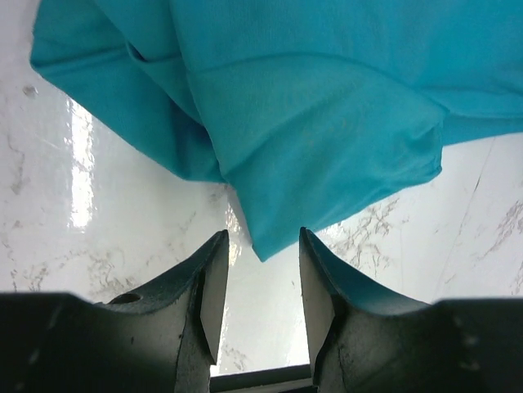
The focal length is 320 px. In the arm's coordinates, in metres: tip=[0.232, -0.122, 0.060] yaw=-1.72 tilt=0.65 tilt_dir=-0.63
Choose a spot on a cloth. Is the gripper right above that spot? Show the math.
Cloth: pixel (319, 106)
Where the gripper would land: (241, 211)
Offset right in the image ≈ 0.034 m
Offset up in the image ≈ 0.059 m
Image right, in the arm's axes = (cos(yaw), sin(yaw)) = (cos(-1.72), sin(-1.72)) = (-0.149, -0.989)
Image up, in the arm's axes = (-sin(yaw), cos(yaw)) = (0.989, -0.149)
Move = offset right × image right + offset up × image up = 0.034 × (-0.149, -0.989) + 0.059 × (0.989, -0.149) = (0.053, -0.042) m
Goal = tip + move = (0.232, -0.122) + (0.053, -0.042) = (0.285, -0.164) m
Length of the move = √(0.053² + (-0.042)²) = 0.068 m
Lined up (within 0.02 m)? 0.068 ≥ 0.02, so no
